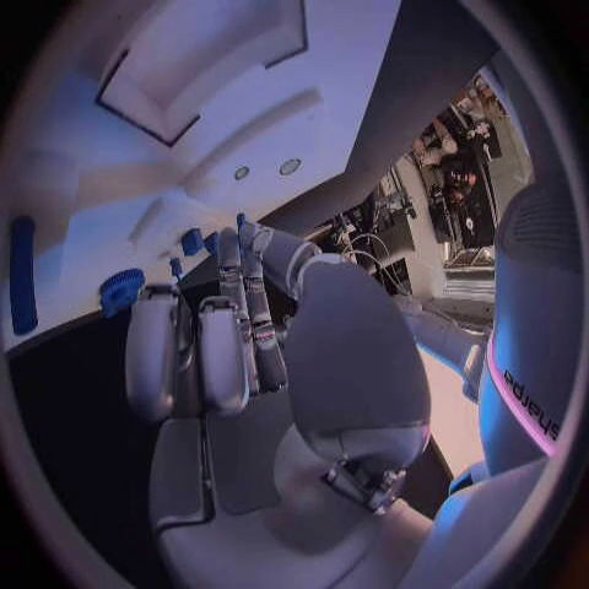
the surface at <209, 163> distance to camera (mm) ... 93
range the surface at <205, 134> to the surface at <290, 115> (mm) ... 55
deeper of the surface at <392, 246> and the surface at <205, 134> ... surface at <392, 246>
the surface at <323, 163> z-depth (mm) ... 175
